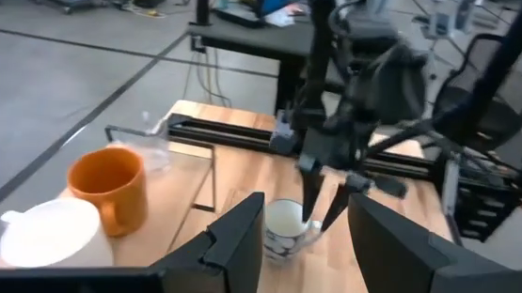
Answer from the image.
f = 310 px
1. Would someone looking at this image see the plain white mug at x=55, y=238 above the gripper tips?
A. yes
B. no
B.
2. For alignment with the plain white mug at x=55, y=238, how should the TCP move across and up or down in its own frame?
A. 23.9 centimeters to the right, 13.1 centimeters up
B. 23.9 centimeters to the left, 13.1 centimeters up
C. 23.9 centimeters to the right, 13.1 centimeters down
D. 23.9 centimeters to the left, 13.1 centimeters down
D.
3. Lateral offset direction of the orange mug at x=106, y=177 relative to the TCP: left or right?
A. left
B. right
A.
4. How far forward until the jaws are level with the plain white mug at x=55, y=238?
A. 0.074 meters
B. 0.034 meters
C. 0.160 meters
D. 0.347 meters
C.
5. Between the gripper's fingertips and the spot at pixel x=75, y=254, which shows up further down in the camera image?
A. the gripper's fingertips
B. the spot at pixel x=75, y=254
B.
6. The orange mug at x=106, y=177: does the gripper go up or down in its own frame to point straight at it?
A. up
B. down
B.
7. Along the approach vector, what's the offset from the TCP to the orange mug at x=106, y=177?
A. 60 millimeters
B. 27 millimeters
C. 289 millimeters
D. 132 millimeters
C.
